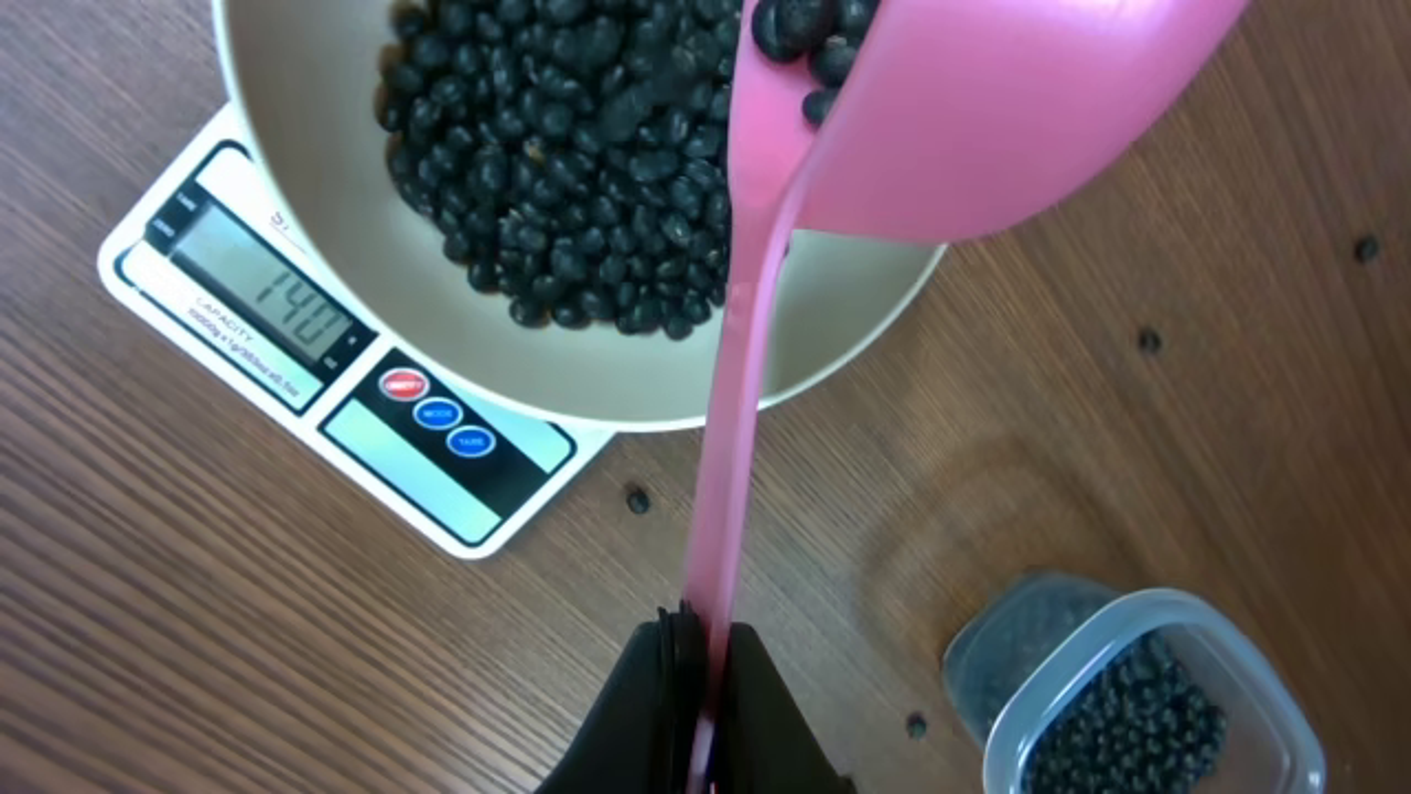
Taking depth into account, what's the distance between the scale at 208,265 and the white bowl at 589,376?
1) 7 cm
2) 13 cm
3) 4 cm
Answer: 2
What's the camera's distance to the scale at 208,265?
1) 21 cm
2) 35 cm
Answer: 1
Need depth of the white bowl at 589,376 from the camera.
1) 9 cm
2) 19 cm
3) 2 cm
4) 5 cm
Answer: 2
